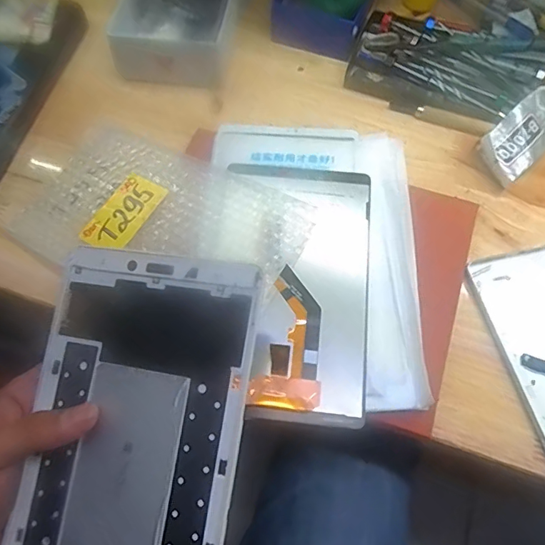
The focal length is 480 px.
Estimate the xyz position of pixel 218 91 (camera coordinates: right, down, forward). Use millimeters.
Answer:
(-51, -170, 454)

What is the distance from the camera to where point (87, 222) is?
14.99 inches

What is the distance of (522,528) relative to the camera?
2.949 ft

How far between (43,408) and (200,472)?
0.10 metres

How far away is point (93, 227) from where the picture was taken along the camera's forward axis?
0.38m

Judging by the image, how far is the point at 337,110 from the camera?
0.45 m

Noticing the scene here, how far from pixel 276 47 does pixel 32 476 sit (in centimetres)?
41.4

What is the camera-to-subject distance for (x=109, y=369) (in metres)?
0.26

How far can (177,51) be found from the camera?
449mm

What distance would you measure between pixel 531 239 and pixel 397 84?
182mm

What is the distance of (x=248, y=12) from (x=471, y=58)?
21.2 centimetres

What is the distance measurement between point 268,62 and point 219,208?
18.2cm

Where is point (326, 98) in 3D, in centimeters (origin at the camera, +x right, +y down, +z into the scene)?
(5.2, -16.7, 46.4)

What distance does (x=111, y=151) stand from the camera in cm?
40.8

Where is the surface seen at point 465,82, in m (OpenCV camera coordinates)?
(0.180, -0.177, 0.453)

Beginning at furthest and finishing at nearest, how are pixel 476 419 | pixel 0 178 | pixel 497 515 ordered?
pixel 497 515 → pixel 0 178 → pixel 476 419

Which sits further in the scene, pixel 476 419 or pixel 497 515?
pixel 497 515

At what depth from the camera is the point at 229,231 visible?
1.179ft

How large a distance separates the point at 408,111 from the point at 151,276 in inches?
11.89

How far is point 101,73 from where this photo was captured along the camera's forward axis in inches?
17.65

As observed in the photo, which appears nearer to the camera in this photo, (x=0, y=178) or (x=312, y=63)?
(x=0, y=178)

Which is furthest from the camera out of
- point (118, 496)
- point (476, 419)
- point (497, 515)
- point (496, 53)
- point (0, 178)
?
point (497, 515)

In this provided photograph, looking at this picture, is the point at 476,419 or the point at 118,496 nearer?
the point at 118,496
